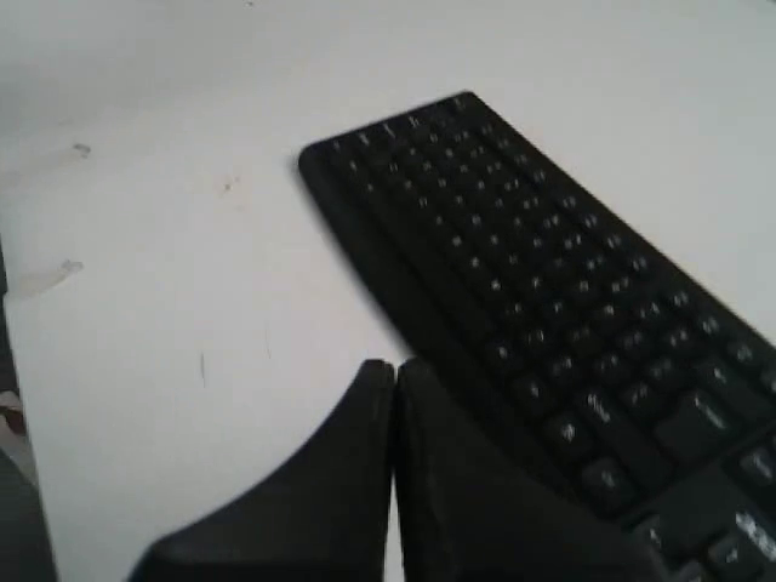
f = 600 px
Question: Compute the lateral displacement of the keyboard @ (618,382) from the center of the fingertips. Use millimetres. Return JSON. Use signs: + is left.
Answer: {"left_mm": -105}

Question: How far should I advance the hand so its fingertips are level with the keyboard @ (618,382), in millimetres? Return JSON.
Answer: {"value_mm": 136}

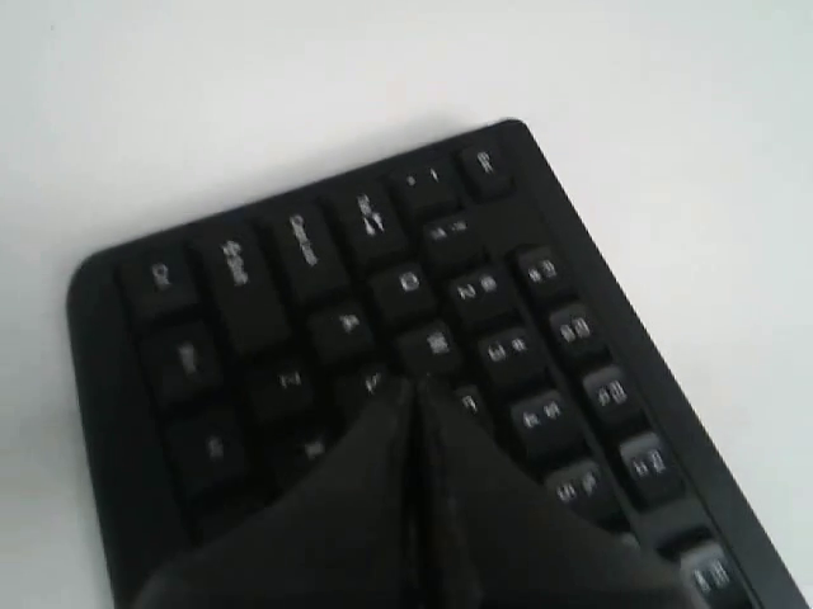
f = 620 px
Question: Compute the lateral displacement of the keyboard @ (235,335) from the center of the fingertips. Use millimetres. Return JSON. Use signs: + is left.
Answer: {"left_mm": 44}

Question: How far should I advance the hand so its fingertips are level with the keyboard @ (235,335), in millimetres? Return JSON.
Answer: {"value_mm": 43}

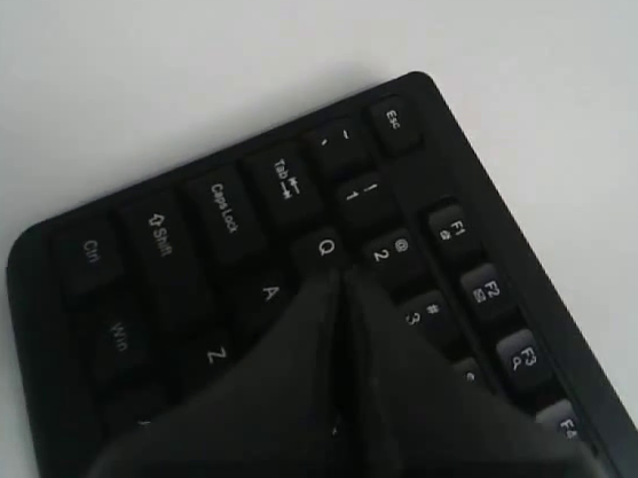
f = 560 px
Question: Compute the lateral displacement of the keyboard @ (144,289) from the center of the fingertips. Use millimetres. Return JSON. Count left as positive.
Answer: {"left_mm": 52}

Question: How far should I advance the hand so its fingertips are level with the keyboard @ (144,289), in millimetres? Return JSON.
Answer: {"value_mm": 34}

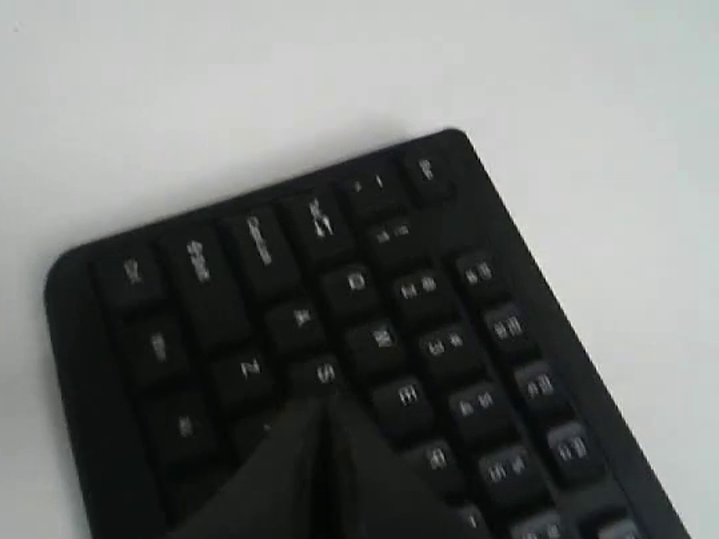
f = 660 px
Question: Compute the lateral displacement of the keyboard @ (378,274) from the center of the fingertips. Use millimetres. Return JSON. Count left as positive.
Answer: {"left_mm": -18}

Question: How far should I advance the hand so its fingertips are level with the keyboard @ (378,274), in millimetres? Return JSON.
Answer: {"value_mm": 83}

